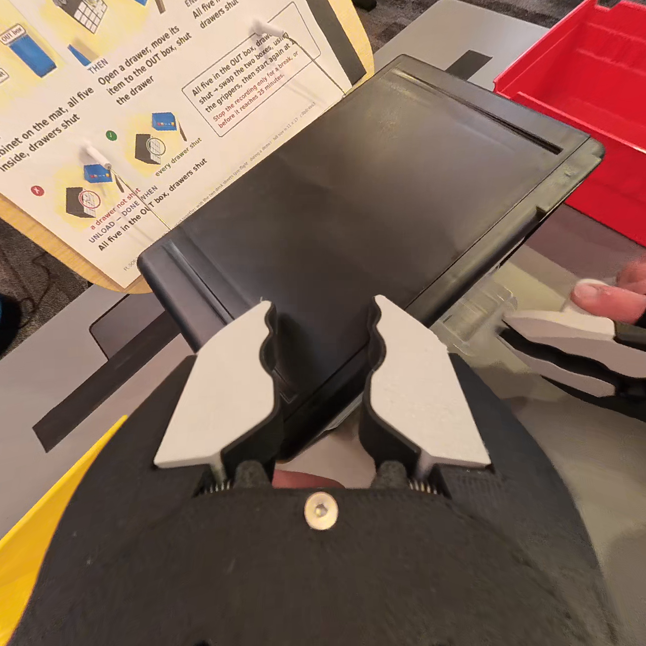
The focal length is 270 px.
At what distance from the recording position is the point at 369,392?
0.253 feet

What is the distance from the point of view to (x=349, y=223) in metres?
0.163

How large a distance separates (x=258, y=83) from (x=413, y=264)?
0.716 feet

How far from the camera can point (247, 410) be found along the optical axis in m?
0.072

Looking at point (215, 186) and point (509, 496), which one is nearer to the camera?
point (509, 496)

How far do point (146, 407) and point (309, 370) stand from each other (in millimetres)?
77

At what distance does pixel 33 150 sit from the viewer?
18.4 centimetres

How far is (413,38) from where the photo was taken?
21.31 inches

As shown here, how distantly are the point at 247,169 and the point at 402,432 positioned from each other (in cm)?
25.3

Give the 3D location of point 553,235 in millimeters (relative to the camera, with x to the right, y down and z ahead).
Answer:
(317, -121, 373)

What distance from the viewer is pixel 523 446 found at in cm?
6.4

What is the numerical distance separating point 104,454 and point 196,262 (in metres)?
0.129

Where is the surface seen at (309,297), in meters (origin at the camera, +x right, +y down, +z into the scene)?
(-0.007, -0.014, 0.150)

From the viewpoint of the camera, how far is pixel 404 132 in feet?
0.592

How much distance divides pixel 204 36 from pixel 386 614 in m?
0.331

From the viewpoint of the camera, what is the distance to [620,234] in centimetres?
36.2

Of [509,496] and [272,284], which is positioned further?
[272,284]

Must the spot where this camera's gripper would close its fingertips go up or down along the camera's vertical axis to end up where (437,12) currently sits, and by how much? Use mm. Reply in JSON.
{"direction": "up", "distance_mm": 626}

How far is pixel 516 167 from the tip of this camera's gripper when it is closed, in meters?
0.142

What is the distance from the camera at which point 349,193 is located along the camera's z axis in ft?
0.558

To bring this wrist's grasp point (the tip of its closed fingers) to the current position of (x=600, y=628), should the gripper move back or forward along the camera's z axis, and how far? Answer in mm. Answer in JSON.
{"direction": "back", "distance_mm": 103}

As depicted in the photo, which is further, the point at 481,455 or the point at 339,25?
the point at 339,25

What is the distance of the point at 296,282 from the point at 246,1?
0.811ft

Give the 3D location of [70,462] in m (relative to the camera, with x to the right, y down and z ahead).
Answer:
(-0.331, 0.183, 0.356)

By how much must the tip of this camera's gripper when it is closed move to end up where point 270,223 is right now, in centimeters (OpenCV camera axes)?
(-3.4, -5.2, 2.8)

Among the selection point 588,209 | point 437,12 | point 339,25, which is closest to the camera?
point 339,25

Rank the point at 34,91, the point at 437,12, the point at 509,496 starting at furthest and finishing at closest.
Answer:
1. the point at 437,12
2. the point at 34,91
3. the point at 509,496
